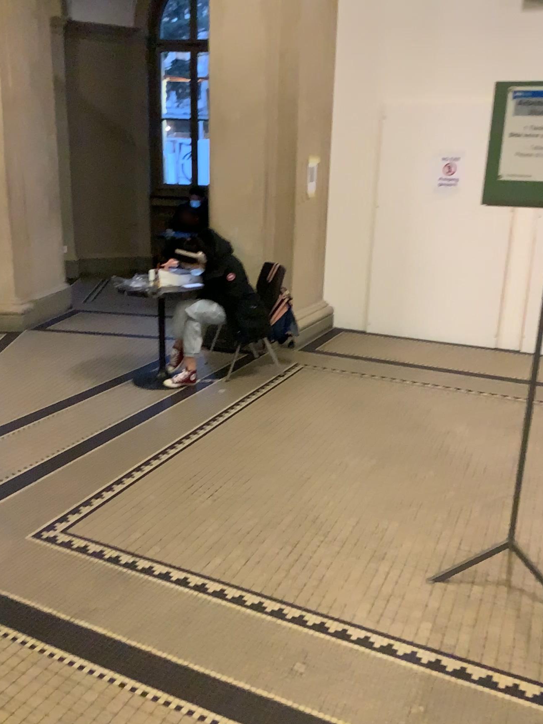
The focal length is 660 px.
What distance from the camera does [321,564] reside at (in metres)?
2.67

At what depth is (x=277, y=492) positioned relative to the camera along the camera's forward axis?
3240 mm

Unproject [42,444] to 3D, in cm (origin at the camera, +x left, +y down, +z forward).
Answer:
(126, 46, 367)

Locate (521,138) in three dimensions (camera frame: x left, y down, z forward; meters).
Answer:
(-0.84, -0.75, 2.22)

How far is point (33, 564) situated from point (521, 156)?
7.67 ft

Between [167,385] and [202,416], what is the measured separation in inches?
20.9

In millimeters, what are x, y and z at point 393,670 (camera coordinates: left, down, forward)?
(-385, 973, 2112)

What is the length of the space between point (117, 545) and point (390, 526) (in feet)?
3.86

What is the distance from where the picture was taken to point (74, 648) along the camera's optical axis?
85.2 inches

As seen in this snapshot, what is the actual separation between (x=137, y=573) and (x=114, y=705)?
651mm

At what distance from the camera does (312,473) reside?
3.45 meters

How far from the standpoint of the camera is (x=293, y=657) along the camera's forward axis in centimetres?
216

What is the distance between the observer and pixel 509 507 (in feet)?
8.98

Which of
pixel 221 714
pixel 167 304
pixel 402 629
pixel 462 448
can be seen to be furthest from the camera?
pixel 167 304

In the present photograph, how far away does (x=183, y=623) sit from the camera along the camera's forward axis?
2.30 m

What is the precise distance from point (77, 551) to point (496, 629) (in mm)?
1613

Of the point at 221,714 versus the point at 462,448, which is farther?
the point at 462,448

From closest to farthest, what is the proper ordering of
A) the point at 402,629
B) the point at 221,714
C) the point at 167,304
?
the point at 221,714
the point at 402,629
the point at 167,304

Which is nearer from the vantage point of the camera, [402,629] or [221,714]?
[221,714]

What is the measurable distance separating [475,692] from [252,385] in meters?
2.88

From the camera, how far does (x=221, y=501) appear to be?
3129 mm

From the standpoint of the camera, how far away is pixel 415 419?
13.8 feet
